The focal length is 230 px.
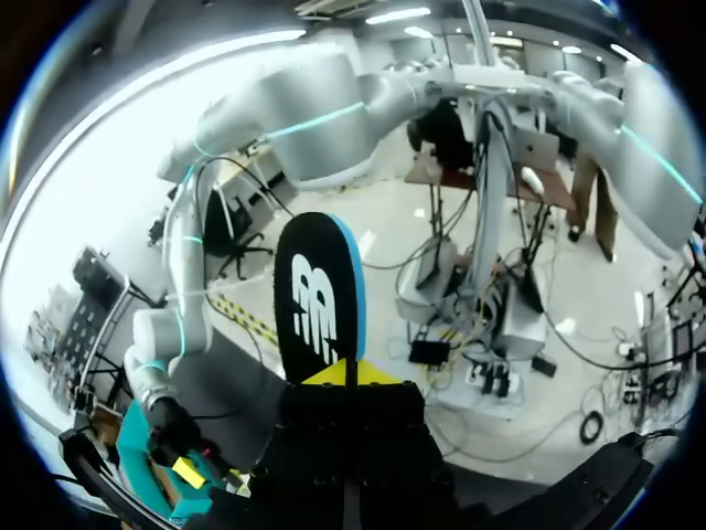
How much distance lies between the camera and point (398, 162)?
2.781 metres

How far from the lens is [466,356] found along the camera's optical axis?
39.41 inches

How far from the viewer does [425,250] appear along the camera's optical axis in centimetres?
117.3

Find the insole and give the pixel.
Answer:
(320, 293)

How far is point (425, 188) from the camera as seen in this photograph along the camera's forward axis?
2259 mm

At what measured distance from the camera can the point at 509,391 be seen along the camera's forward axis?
2.581ft

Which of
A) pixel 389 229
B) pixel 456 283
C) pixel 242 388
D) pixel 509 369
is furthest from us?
pixel 389 229

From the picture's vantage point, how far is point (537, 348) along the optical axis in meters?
0.756

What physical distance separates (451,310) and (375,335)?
19.19 inches

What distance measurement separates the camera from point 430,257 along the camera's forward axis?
1.053 meters

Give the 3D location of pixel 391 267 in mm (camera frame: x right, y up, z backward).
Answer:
(259, 29, -1672)

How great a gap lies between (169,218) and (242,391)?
1.576 ft

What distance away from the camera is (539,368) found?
87.3 cm

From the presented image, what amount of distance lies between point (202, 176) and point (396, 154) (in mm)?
3115

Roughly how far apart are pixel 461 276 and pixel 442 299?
0.239m

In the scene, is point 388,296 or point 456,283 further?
point 388,296

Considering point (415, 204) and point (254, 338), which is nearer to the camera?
point (254, 338)

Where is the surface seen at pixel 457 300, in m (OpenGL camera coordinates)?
(0.487, -0.139, -1.033)
